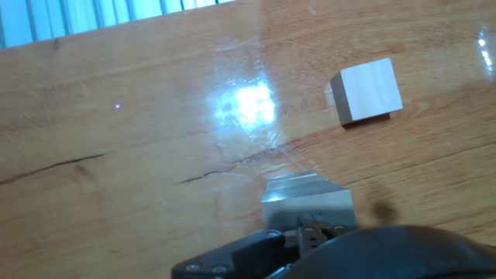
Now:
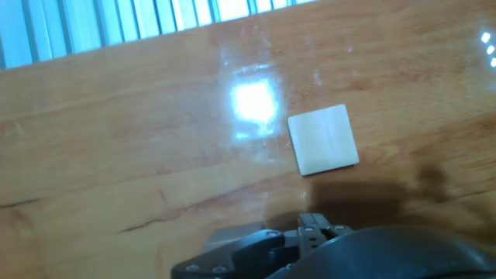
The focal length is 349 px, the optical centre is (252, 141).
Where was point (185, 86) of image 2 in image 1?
[239, 50]
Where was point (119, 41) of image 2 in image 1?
[179, 9]
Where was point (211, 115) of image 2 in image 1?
[263, 76]
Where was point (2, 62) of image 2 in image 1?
[66, 27]
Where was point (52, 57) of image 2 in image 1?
[115, 23]
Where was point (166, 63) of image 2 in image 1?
[221, 30]
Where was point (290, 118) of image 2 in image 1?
[342, 71]
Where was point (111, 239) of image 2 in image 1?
[171, 189]
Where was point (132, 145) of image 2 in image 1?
[190, 103]
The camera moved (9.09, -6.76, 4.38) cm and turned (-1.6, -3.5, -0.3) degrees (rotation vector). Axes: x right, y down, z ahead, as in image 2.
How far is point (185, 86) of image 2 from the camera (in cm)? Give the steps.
In image 1: (239, 50)
Lens distortion: small
Corrected for the turn = (239, 50) rotated by (1.6, 3.5, 0.3) degrees = (261, 40)
Shift in x = 261 - 185 = 76 px
Pixels from centre = 261 - 252 = 9 px
Depth = (focal length · move right - pixels from centre · move ahead) / shift = (349 · 9.09 - 9 · 4.38) / 76 = (3172.41 - 39.42) / 76 = 3132.99 / 76 = 41.2 cm
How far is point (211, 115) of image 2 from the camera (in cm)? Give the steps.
In image 1: (263, 76)
Lens distortion: small
Corrected for the turn = (263, 76) rotated by (1.6, 3.5, 0.3) degrees = (285, 66)
Shift in x = 285 - 211 = 74 px
Pixels from centre = 285 - 252 = 33 px
Depth = (focal length · move right - pixels from centre · move ahead) / shift = (349 · 9.09 - 33 · 4.38) / 74 = (3172.41 - 144.54) / 74 = 3027.87 / 74 = 40.9 cm
